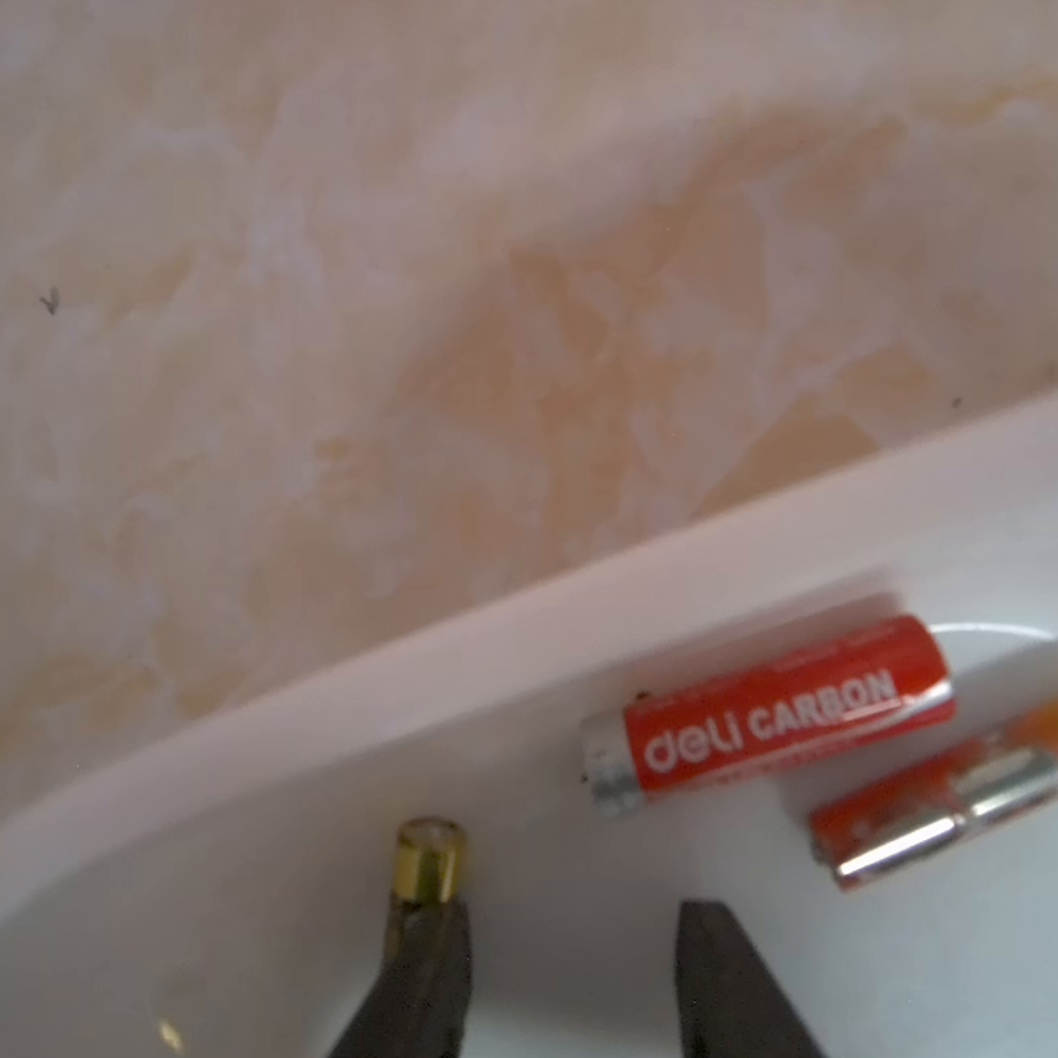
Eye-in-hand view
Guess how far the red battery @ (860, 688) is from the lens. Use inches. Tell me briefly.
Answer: In camera coordinates, the red battery @ (860, 688) has a depth of 3.6 in.
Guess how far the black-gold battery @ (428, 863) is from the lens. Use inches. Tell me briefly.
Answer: In camera coordinates, the black-gold battery @ (428, 863) has a depth of 4.1 in.
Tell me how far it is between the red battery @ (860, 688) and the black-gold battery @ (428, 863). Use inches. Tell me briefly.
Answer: Taking depth into account, the red battery @ (860, 688) and the black-gold battery @ (428, 863) are 2.7 in apart.
